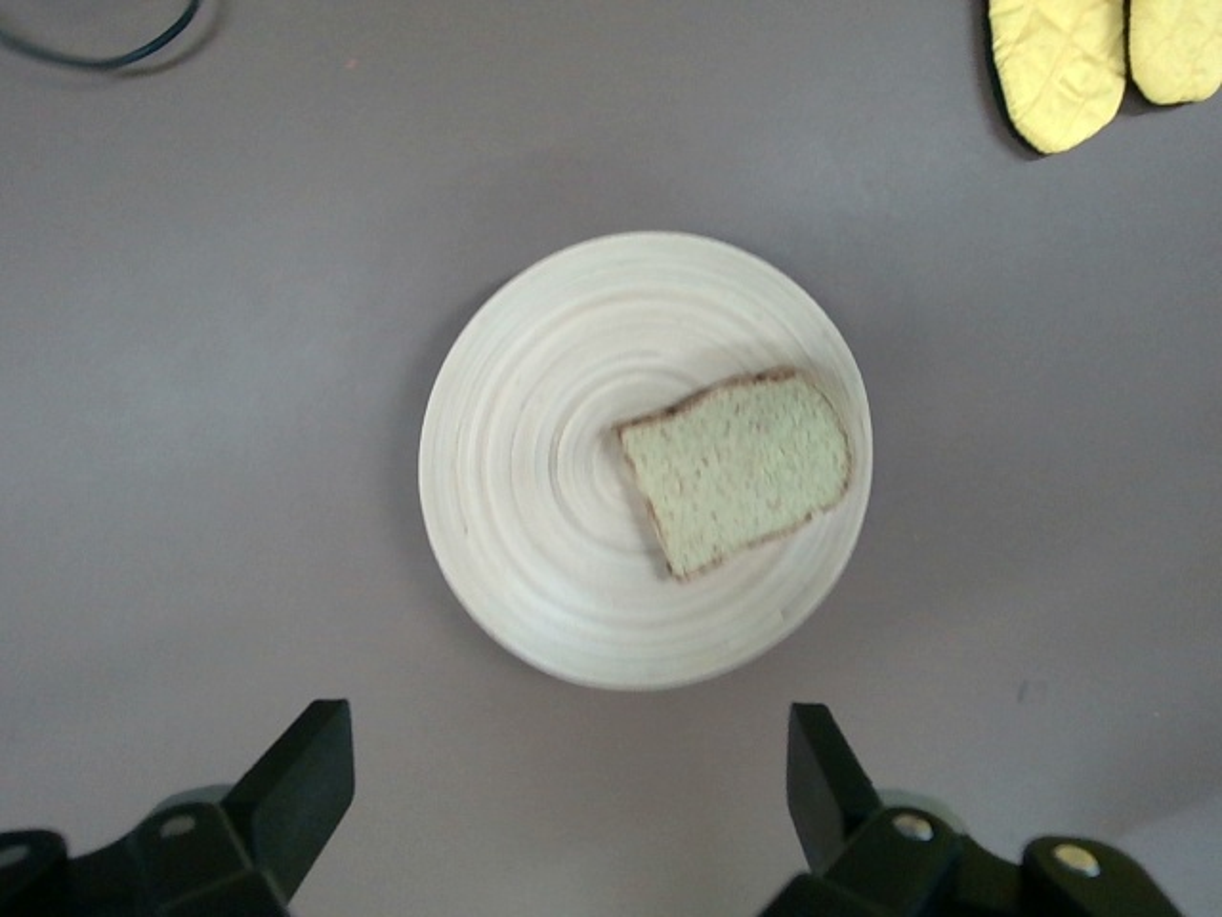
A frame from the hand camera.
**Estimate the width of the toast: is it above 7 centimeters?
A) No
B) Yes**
B) Yes

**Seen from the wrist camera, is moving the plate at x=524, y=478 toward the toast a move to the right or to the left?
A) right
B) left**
A) right

